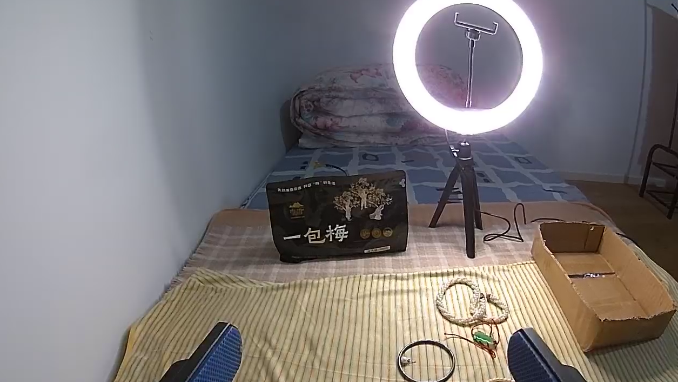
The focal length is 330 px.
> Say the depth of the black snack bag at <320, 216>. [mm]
It's 557 mm away.
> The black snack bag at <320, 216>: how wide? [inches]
Looks like 5.4 in.
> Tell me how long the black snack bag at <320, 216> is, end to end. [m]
It's about 0.233 m long.
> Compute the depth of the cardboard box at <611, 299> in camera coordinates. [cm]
About 43.3 cm.
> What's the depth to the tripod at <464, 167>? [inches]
It's 22.3 in away.
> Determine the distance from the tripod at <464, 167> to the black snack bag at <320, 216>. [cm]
I get 26.7 cm.
